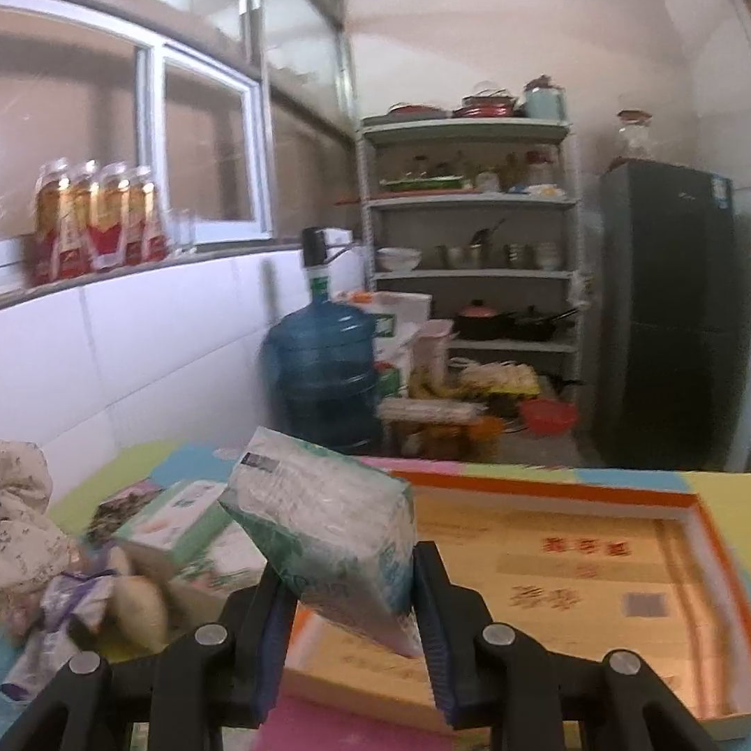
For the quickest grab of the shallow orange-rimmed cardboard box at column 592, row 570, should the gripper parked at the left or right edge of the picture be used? right
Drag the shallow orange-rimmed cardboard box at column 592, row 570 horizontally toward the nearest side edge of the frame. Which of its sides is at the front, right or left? right
